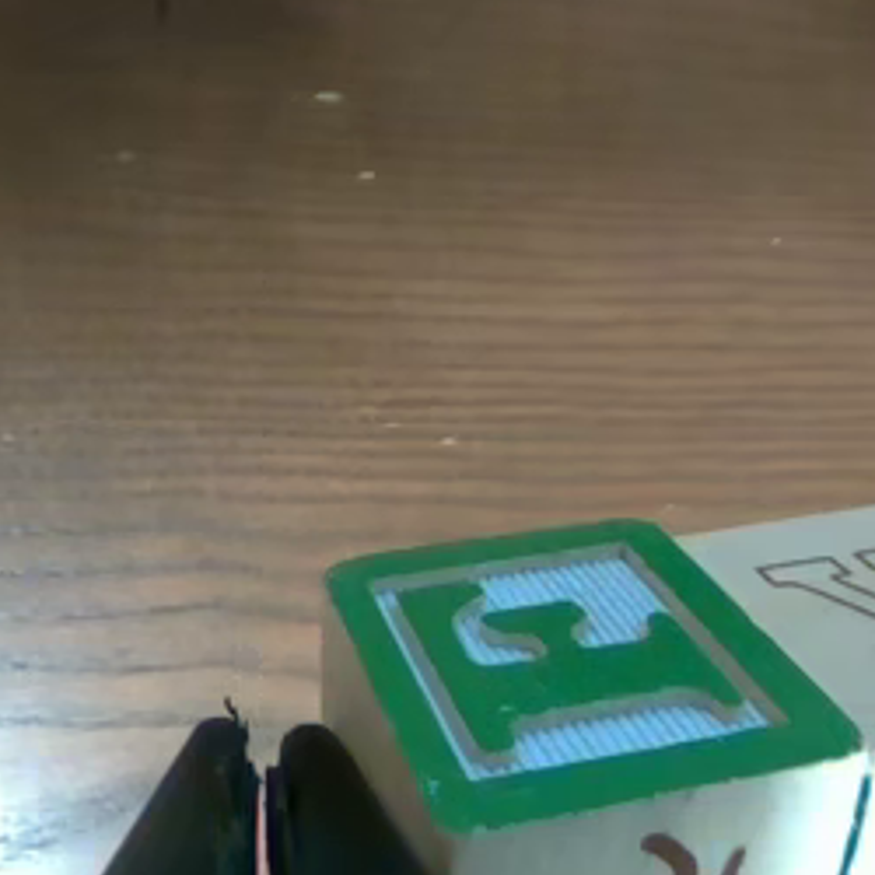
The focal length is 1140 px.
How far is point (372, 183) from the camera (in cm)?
23.4
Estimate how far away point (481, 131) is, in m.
0.24
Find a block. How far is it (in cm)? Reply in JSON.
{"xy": [607, 757], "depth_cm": 7.9}
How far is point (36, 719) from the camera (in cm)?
21.2
